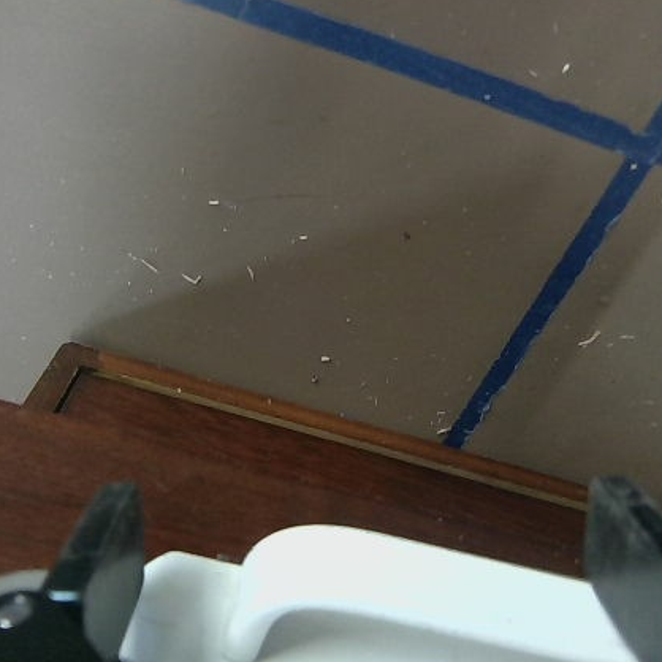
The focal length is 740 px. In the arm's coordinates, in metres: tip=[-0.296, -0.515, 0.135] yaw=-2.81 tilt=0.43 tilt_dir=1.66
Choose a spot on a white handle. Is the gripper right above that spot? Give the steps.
White handle: at (339, 569)
Where the gripper would land: (386, 190)
Error right in the picture ~ -0.004 m
Error up in the picture ~ -0.017 m
Picture right, in the arm's axes = (cos(yaw), sin(yaw)) = (cos(-2.81), sin(-2.81)) = (-0.946, -0.326)
Picture up, in the arm's axes = (-sin(yaw), cos(yaw)) = (0.326, -0.946)
Move = error right * picture right + error up * picture up = -0.004 * (-0.946, -0.326) + (-0.017) * (0.326, -0.946) = (-0.002, 0.017) m
New position = tip + move = (-0.296, -0.515) + (-0.002, 0.017) = (-0.298, -0.498) m
Distance to move = sqrt((-0.002)**2 + 0.017**2) = 0.017 m
Lined up (within 0.02 m)? 0.017 < 0.02, so yes
